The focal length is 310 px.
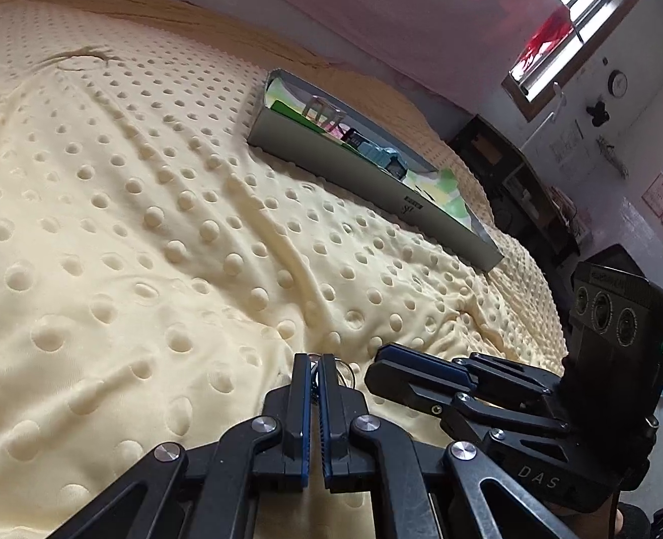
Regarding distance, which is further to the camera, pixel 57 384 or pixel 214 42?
pixel 214 42

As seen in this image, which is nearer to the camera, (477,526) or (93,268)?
(477,526)

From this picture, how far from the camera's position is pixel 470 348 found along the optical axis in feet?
0.741

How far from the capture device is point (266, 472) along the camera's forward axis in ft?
0.203

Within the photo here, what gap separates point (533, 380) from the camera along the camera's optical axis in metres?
0.158

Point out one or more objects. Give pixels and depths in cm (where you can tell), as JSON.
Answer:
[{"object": "rings", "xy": [345, 371]}, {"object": "chair", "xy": [543, 215], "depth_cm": 132.5}, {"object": "yellow dotted bedspread", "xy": [115, 235], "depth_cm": 11.2}]

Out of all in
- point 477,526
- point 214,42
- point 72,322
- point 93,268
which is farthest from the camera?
point 214,42

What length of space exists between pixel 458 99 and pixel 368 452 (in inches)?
56.23

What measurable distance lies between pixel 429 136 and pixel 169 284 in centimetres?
88.1

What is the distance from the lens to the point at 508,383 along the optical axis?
5.98 inches

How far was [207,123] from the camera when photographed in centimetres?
20.6

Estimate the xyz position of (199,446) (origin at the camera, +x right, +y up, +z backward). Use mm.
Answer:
(-34, -46, -66)

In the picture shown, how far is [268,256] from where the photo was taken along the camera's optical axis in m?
0.166

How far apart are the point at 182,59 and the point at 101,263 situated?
1.046 feet

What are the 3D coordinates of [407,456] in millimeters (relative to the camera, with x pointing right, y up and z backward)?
(19, -45, -64)

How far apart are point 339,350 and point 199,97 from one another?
240 mm

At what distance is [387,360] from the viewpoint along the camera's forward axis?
0.465 ft

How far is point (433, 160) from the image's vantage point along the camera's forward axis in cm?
70.4
